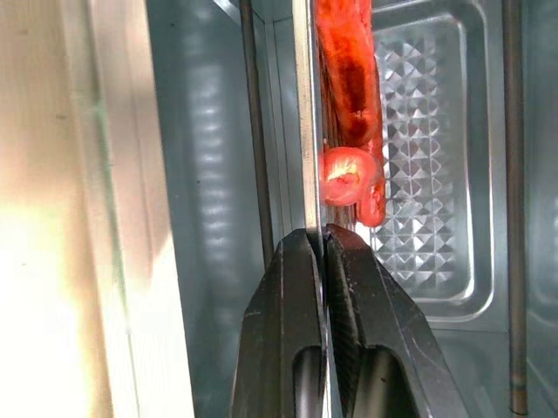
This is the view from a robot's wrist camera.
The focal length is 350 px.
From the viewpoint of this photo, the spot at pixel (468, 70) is two hundred fifty-four millimetres away.
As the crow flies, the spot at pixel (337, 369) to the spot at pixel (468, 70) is two hundred sixty-four millimetres.
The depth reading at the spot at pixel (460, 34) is two hundred fifty-one millimetres.
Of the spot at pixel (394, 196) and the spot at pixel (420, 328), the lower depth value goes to the spot at pixel (420, 328).
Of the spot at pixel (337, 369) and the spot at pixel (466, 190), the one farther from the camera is the spot at pixel (466, 190).
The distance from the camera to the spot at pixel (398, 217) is two hundred eighty-seven millimetres.
